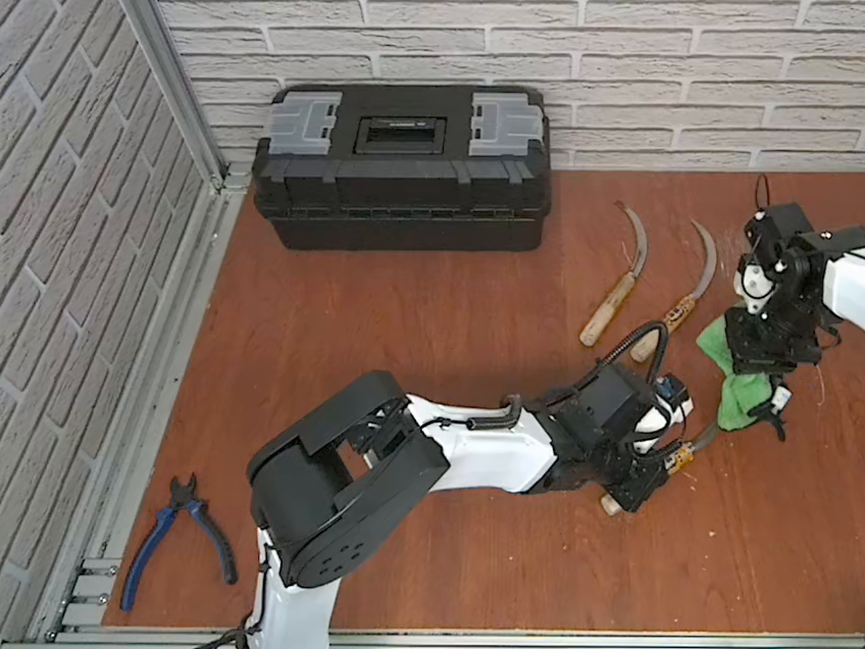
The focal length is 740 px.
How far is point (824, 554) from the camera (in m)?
0.854
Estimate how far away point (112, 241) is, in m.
0.973
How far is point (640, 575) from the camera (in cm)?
83.7
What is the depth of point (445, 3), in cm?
103.5
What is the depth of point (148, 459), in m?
0.936
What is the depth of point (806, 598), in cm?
82.4
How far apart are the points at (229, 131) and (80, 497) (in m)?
0.581
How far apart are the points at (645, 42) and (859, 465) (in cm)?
64.7
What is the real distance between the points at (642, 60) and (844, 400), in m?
0.561
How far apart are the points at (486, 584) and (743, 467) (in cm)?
34.2
